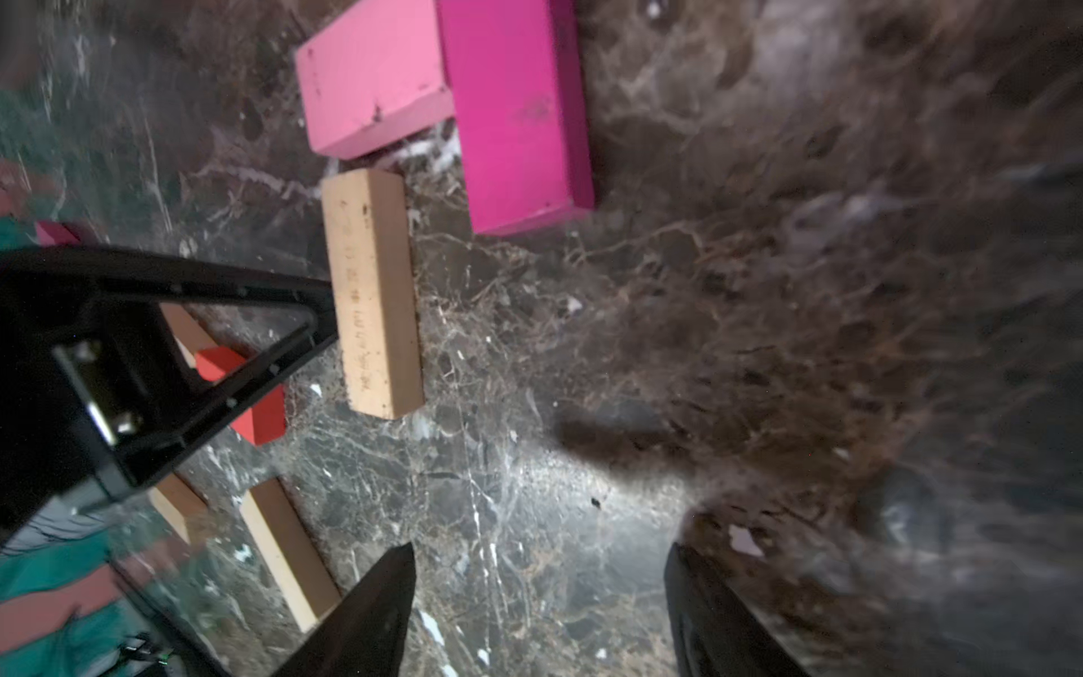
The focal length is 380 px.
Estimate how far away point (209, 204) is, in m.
0.199
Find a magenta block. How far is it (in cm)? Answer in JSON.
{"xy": [509, 40], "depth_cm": 8.3}
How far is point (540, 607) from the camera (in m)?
0.129
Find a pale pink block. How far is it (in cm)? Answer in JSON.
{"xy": [370, 64], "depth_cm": 10.5}
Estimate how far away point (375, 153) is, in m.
0.130
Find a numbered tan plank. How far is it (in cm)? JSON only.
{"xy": [366, 224], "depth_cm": 11.8}
